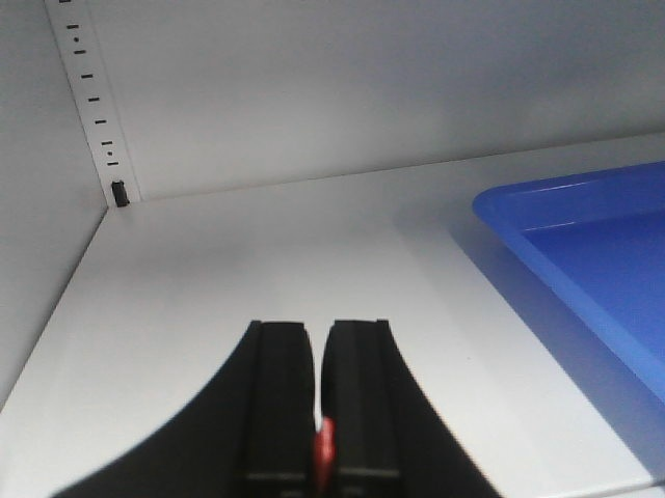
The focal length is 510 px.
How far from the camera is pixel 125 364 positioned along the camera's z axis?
0.973ft

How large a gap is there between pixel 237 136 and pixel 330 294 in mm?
217

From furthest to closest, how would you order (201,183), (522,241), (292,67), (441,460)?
(201,183) → (292,67) → (522,241) → (441,460)

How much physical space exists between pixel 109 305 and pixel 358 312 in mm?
169

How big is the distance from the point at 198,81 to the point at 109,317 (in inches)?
8.99

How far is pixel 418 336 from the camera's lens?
0.967ft

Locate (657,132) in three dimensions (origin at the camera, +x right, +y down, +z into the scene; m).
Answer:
(0.362, -0.100, 0.553)

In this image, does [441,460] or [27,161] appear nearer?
[441,460]

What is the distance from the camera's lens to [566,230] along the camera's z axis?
0.376m

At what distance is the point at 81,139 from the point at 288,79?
191mm

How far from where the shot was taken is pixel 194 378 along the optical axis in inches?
11.15

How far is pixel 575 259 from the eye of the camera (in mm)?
344

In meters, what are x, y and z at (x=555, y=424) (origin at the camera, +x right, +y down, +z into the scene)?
(0.107, 0.091, 0.235)

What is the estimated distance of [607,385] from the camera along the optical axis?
250 millimetres

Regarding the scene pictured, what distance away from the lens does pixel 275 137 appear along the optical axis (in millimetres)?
496

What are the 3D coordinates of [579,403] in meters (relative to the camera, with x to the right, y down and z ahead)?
(0.122, 0.084, 0.244)

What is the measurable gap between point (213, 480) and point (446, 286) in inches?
11.33

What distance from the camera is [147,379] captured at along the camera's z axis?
28.5 centimetres

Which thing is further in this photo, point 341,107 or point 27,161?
point 341,107

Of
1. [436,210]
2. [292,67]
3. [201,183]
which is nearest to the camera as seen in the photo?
[436,210]

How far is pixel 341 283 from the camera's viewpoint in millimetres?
349

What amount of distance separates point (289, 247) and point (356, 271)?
0.213ft

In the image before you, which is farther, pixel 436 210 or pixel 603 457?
pixel 436 210
